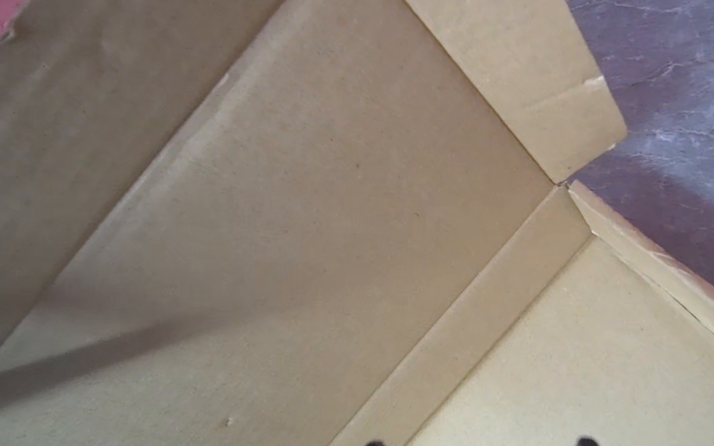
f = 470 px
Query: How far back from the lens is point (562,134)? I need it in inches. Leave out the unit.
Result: 7.8
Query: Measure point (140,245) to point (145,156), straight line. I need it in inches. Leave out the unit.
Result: 1.2
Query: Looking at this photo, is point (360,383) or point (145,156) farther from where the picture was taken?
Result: point (360,383)
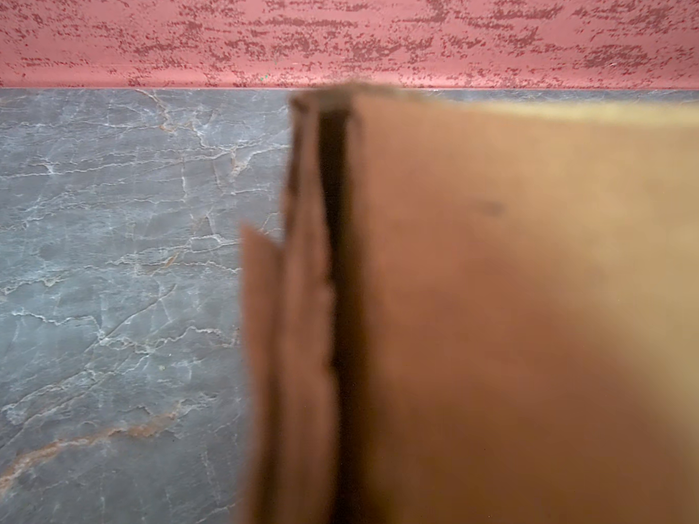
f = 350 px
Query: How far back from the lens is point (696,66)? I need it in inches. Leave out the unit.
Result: 13.0
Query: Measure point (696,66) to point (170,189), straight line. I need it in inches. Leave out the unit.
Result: 17.4
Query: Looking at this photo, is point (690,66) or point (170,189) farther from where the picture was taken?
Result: point (690,66)
